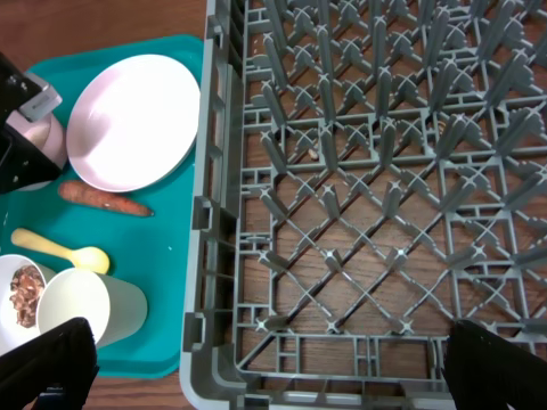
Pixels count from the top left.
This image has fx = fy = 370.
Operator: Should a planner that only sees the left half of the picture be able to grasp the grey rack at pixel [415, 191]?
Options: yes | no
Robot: no
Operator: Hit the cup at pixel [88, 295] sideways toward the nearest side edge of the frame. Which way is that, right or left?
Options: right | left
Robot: left
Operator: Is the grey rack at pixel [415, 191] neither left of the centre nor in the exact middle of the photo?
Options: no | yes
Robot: yes
